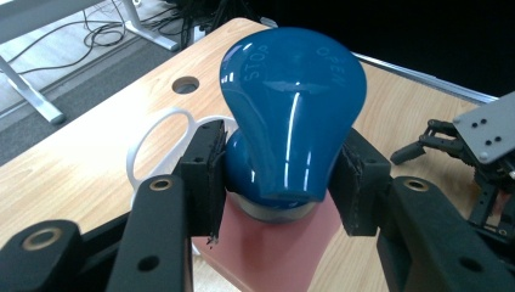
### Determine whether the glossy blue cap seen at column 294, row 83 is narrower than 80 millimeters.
Yes

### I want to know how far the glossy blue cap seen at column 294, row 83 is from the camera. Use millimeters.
74 millimeters

